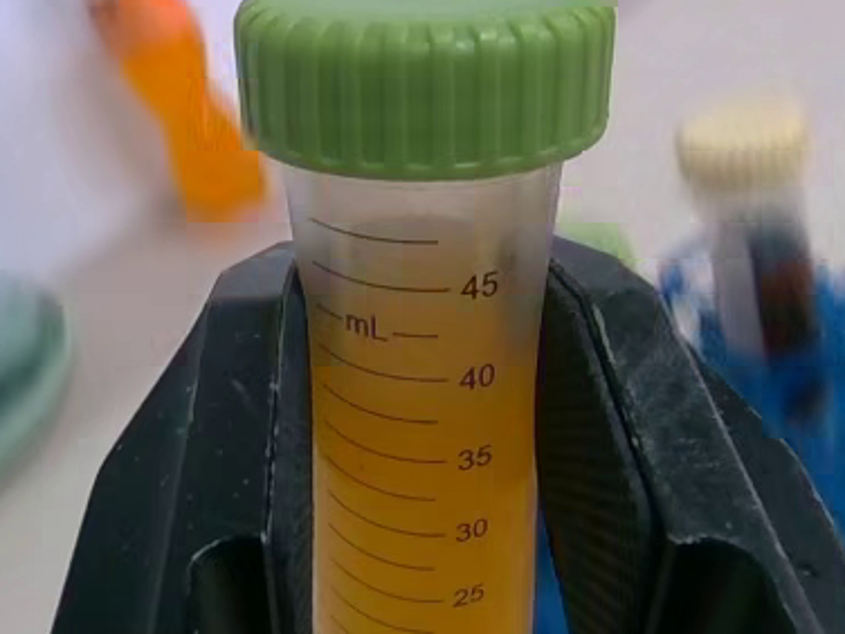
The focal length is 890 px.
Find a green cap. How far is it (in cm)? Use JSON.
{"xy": [423, 73], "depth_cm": 6.7}
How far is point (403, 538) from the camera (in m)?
0.09
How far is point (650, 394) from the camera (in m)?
0.07
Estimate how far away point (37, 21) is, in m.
0.56
